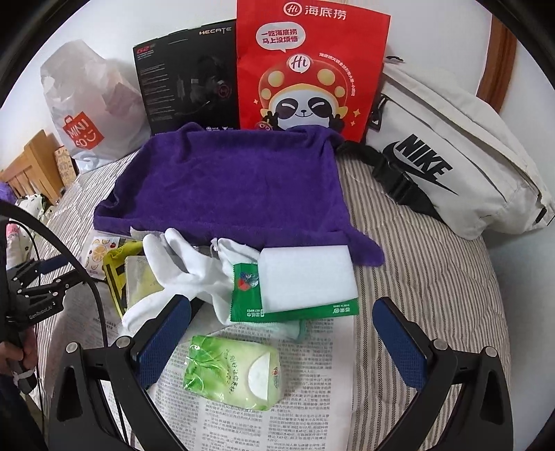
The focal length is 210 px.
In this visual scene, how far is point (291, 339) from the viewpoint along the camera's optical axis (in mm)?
181

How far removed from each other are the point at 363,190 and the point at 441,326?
8.93 inches

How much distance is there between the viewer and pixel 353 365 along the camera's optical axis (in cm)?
16.5

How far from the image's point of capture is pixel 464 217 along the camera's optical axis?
233mm

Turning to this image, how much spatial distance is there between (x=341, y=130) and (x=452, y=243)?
26.8 centimetres

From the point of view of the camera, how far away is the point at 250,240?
210 mm

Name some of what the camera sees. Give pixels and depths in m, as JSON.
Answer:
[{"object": "purple towel", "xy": [229, 184], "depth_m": 0.291}, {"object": "white Nike waist bag", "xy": [451, 163], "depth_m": 0.218}, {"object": "white sponge", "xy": [309, 278], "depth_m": 0.174}, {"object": "green wipes pack", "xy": [295, 309], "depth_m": 0.171}, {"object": "red panda bag", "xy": [309, 66], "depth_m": 0.251}, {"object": "light green tissue pack", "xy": [236, 371], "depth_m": 0.142}]

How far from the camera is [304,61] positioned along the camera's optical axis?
0.25 metres

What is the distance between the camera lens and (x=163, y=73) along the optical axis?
261 millimetres

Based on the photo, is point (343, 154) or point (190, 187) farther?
point (343, 154)

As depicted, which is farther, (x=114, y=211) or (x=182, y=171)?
(x=182, y=171)

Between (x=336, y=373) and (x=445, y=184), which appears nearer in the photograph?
(x=336, y=373)

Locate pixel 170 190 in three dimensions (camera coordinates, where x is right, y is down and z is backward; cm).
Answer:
(-16.9, -6.8, -28.5)

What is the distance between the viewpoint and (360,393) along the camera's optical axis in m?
0.15

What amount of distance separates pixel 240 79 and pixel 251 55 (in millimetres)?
48

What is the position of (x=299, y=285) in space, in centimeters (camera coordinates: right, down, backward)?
(1.4, 4.1, -17.2)

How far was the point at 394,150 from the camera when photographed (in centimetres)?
29.1

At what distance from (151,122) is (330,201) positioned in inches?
15.97
